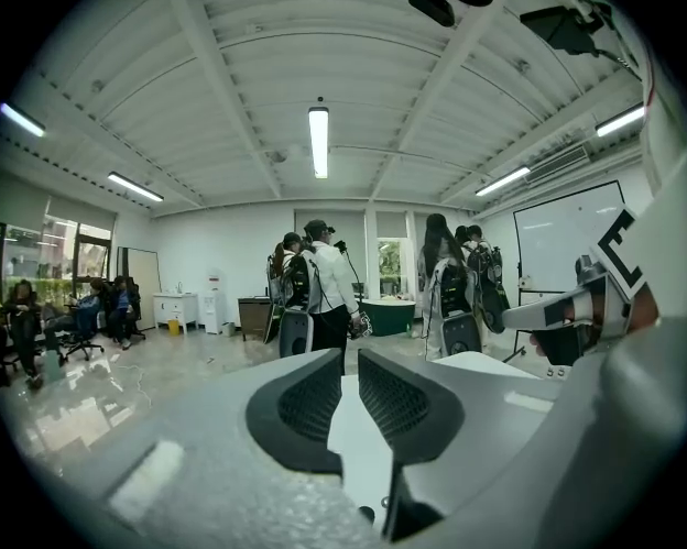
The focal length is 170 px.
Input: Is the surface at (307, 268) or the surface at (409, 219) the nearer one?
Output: Between the surface at (307, 268) and the surface at (409, 219), the one closer to the camera is the surface at (307, 268).
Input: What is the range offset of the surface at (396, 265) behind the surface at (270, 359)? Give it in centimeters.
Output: The range offset of the surface at (396, 265) beyond the surface at (270, 359) is 184 cm.
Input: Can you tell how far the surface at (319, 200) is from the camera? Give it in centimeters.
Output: In camera coordinates, the surface at (319, 200) has a depth of 333 cm.
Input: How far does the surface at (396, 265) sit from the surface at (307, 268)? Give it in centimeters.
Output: The actual distance between the surface at (307, 268) and the surface at (396, 265) is close to 311 cm.
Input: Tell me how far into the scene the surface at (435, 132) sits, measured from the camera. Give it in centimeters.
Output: From the viewpoint of this photo, the surface at (435, 132) is 156 cm away.
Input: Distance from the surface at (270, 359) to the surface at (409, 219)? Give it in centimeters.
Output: The estimated distance from the surface at (270, 359) to the surface at (409, 219) is 379 cm.
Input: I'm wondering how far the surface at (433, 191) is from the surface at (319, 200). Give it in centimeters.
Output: A straight line from the surface at (319, 200) to the surface at (433, 191) would be 254 cm long.
